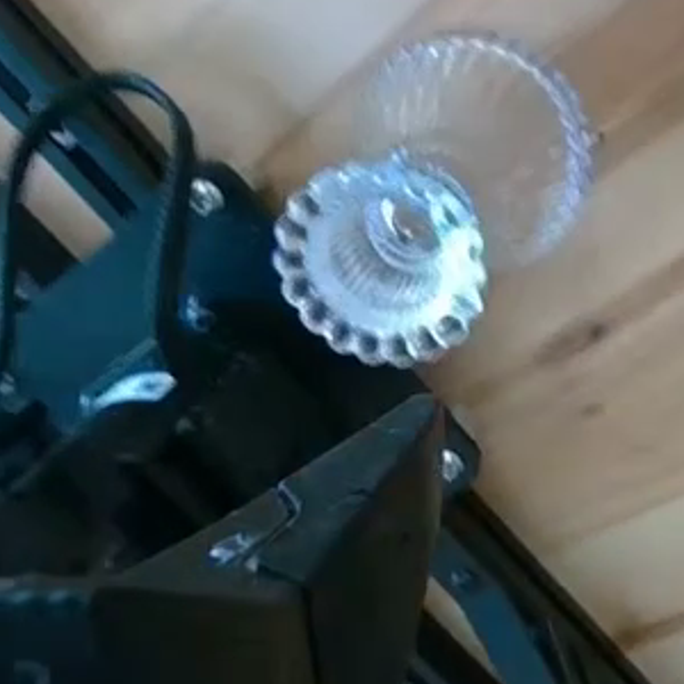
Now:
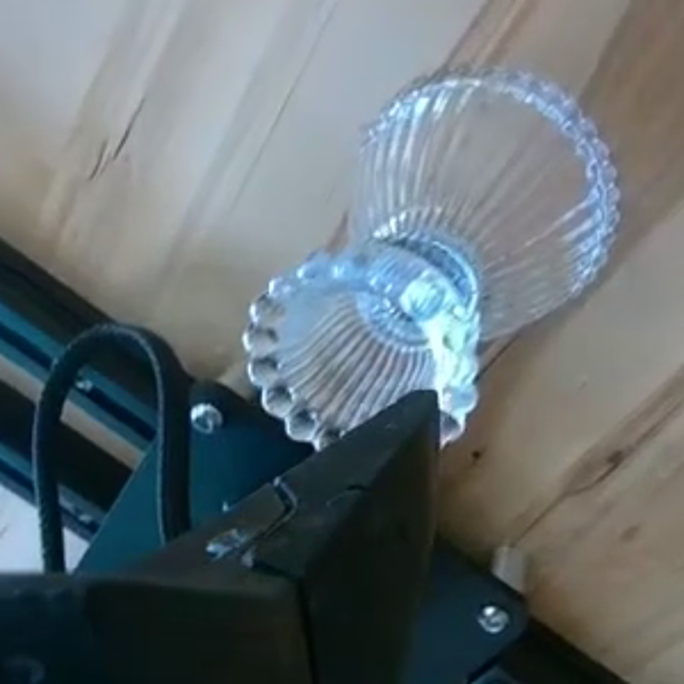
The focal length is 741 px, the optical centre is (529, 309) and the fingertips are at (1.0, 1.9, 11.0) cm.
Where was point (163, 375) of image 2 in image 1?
[177, 158]
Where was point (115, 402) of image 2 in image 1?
[94, 162]
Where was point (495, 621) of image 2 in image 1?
[451, 469]
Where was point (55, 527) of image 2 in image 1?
[9, 317]
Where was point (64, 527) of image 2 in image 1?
[13, 314]
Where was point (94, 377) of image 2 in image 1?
[77, 130]
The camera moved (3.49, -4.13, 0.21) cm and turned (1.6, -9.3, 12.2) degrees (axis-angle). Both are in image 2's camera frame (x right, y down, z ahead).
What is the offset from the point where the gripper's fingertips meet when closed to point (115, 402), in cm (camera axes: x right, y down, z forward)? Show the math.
Same point in image 1: (94, 162)
Lens distortion: small
With the camera's turn undone = (94, 162) rotated by (-1.6, 9.3, -12.2) degrees = (226, 269)
Shift in y = 269 - 402 = -133 px
Pixels from centre = 269 - 309 = -40 px
Depth = (focal length × move down - pixels from centre × move ahead) / shift = (741 × (-4.13) - (-40) × 0.21) / (-133) = (-3060.33 - (-8.4)) / (-133) = -3051.93 / (-133) = 22.9 cm
Right of the camera = (x - centre x) × depth / focal length = (115 - 529) × 22.9 / 741 = -12.8 cm
Down from the camera = (y - centre y) × depth / focal length = (402 - 309) × 22.9 / 741 = 2.9 cm
Offset = (right, down, depth) - fingertips = (-12.8, 2.9, 22.9) - (1.0, 1.9, 11.0) = (-13.8, 1.0, 11.9) cm
Between the fingers? no
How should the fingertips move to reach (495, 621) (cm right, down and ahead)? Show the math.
Same point in image 1: (451, 469)
Lens distortion: small
With the camera's turn undone = (451, 469) rotated by (-1.6, 9.3, -12.2) degrees = (609, 491)
Shift in y = 491 - 621 = -130 px
Pixels from centre = 491 - 309 = 182 px
Depth = (focal length × move down - pixels from centre × move ahead) / shift = (741 × (-4.13) - 182 × 0.21) / (-130) = (-3060.33 - 38.22) / (-130) = -3098.55 / (-130) = 23.8 cm
Right of the camera = (x - centre x) × depth / focal length = (495 - 529) × 23.8 / 741 = -1.1 cm
Down from the camera = (y - centre y) × depth / focal length = (621 - 309) × 23.8 / 741 = 10.0 cm
Offset = (right, down, depth) - fingertips = (-1.1, 10.0, 23.8) - (1.0, 1.9, 11.0) = (-2.1, 8.1, 12.8) cm
Between the fingers? no
